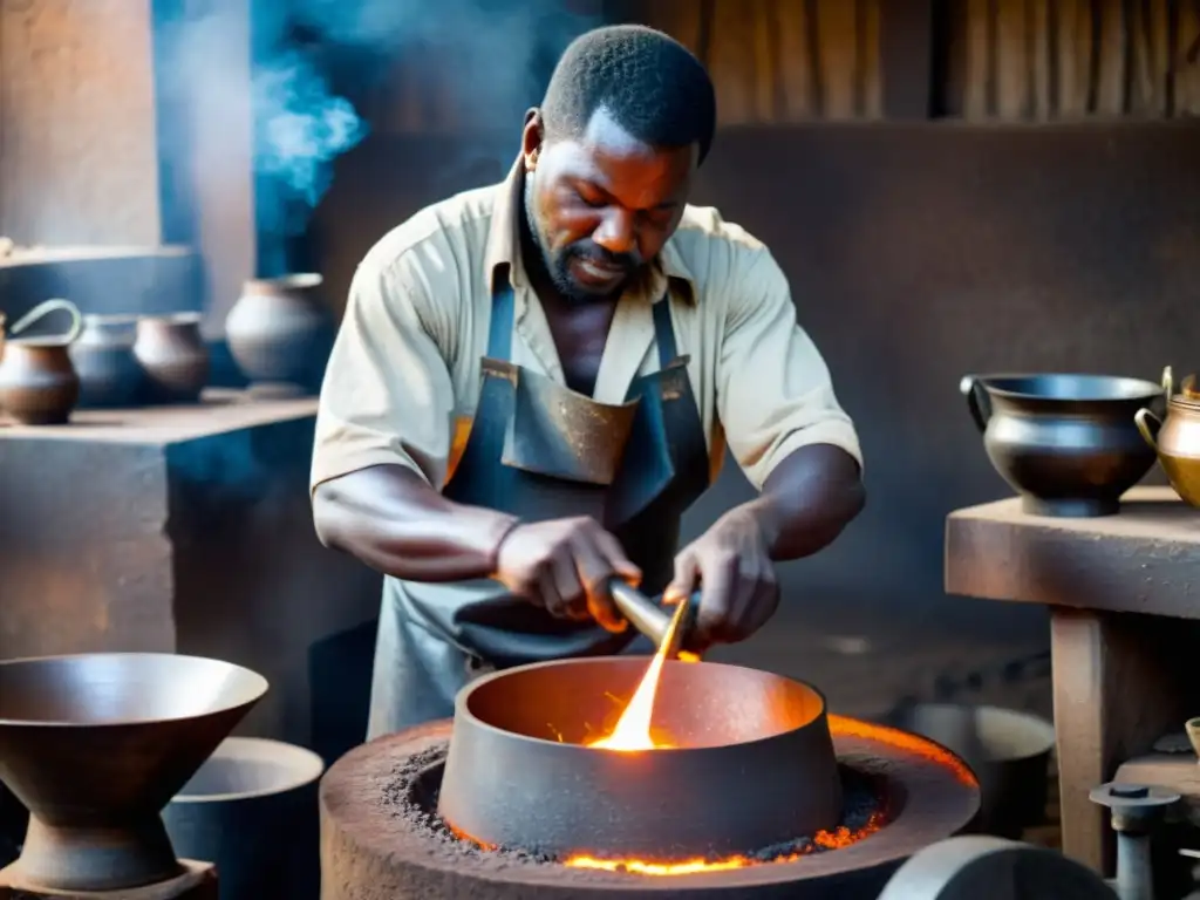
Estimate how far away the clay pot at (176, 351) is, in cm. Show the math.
Edges: (173, 313), (173, 401)
Actual size ≈ 27.7 cm
Apparent size = 401 - 313 = 88 px
Focal length ≈ 1910 px
Distance = focal length · actual size / apparent size = 1910 · 27.7 / 88 = 601.2 cm
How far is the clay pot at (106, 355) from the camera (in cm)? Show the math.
Edges: (106, 315), (106, 407)
Actual size ≈ 28.8 cm
Apparent size = 407 - 315 = 92 px
Distance = focal length · actual size / apparent size = 1910 · 28.8 / 92 = 597.9 cm
